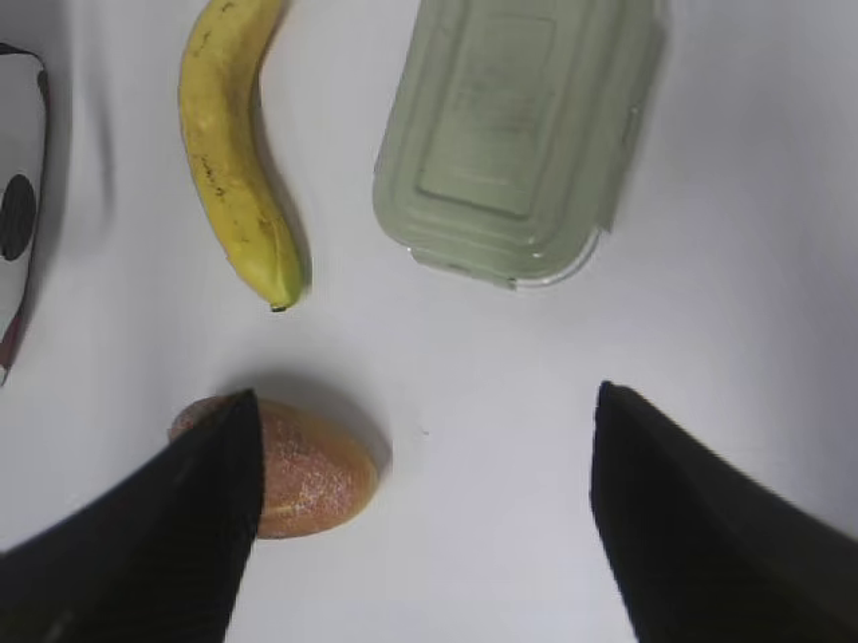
Question: If this photo were mirrored horizontally, on which side of the gripper would the bread located at [315, 474] appear, right or left?
Answer: Right.

Question: In pixel coordinates where y counts downward from the top row, which of the banana located at [235, 161] or the bread located at [315, 474] has the larger y value?
Answer: The bread.

Question: If the banana located at [235, 161] were shoved to the left across the picture, would it head toward the edge or the middle?
Answer: The edge.

Question: I want a half-size crop that excludes the banana located at [235, 161]. Which half do I discard, right or left?
Answer: Left.

